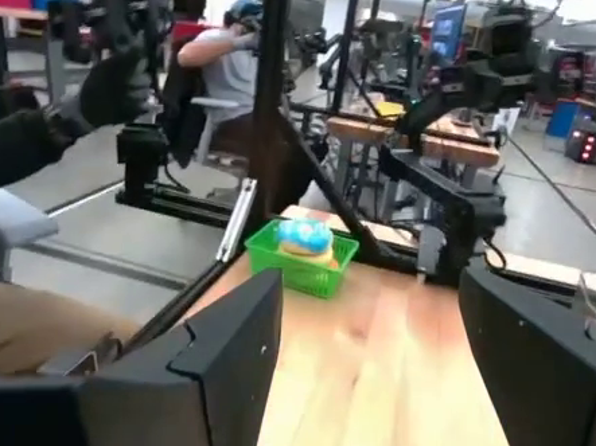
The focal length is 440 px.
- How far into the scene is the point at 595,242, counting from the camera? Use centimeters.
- 298.8 cm
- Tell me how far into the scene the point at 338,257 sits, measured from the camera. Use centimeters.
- 68.1 cm
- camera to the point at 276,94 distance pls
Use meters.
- 0.684 m
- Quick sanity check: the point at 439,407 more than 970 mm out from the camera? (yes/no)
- no
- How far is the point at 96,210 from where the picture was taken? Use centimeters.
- 260.7 cm
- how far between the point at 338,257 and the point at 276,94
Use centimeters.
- 27.2 cm
